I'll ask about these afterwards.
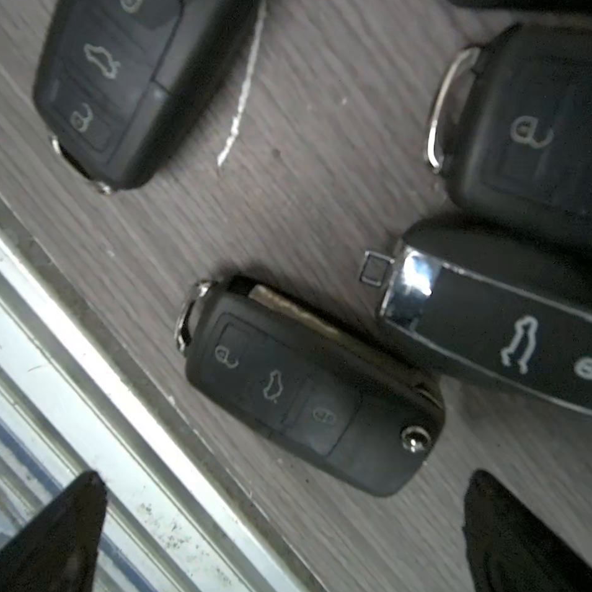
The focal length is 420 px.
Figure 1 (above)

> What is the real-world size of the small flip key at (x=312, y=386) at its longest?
Around 67 mm long.
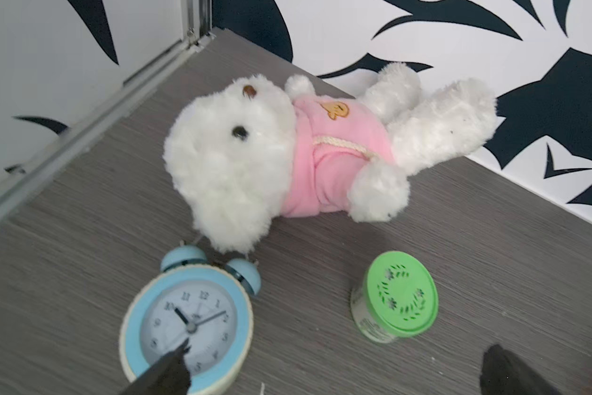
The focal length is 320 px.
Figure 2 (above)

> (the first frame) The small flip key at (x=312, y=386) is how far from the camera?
Close to 94 mm.
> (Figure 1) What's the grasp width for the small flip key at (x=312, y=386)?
I'd estimate 32 mm.
